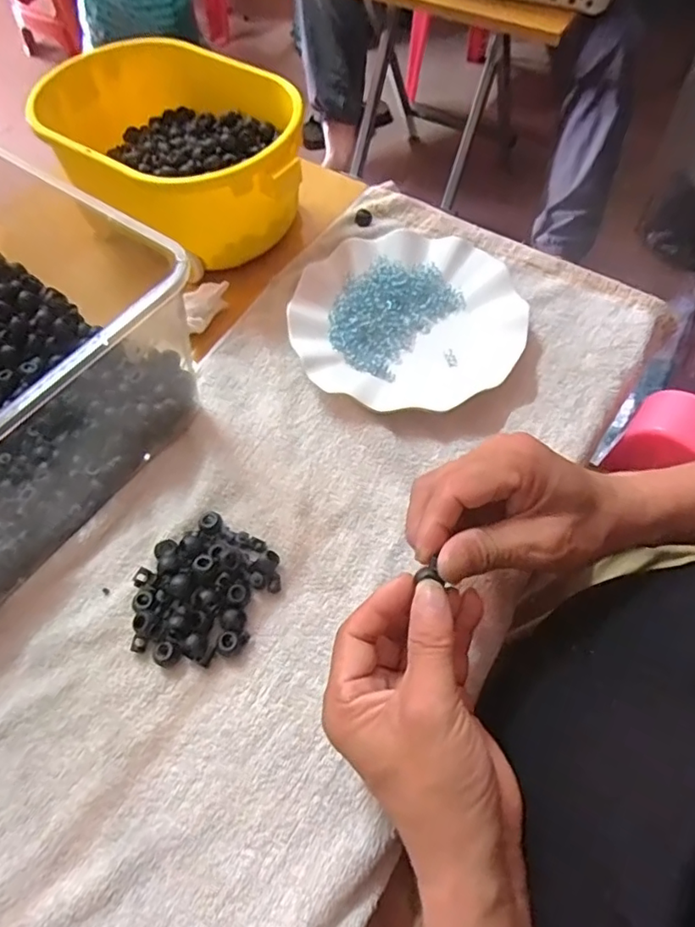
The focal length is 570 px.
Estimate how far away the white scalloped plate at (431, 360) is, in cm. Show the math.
Edge pixels: (286, 321), (529, 321)
True span ≈ 19.7 cm
Apparent span = 529 − 286 = 243 px
Depth = focal length × true span / apparent span = 570 × 19.7 / 243 = 46.2 cm
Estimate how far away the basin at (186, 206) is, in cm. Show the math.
Edge pixels: (25, 118), (304, 118)
True span ≈ 24.7 cm
Apparent span = 304 − 25 = 279 px
Depth = focal length × true span / apparent span = 570 × 24.7 / 279 = 50.5 cm
